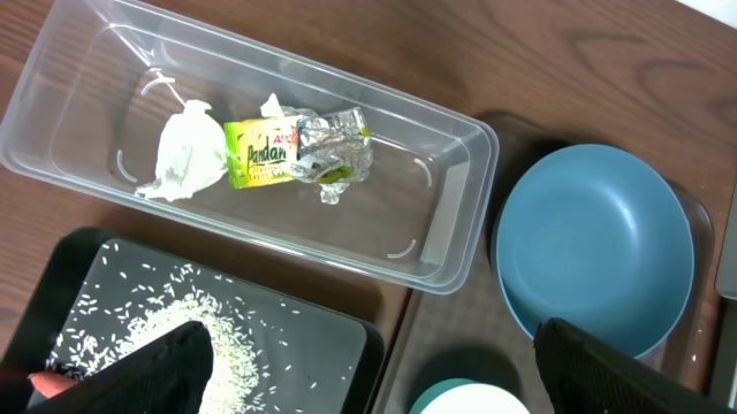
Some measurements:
(1) How far must I push the gripper forward so the fingertips line up with the brown tray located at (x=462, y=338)? Roughly is fine.
Solution: 200 mm.
(2) How far left/right must the TCP travel to sit in line with the white tissue located at (x=192, y=150)? Roughly is fine.
Solution: Left 145 mm.
(3) Please say distance from gripper finger tip until the blue plate located at (x=594, y=243). Roughly is fine.
Solution: 378 mm.
(4) What direction, left or right, puts the gripper in line with the brown tray?
Solution: Right.
(5) How far does the hand need to go straight ahead to be even with the white tissue located at (x=192, y=150)? Roughly is fine.
Solution: 222 mm.
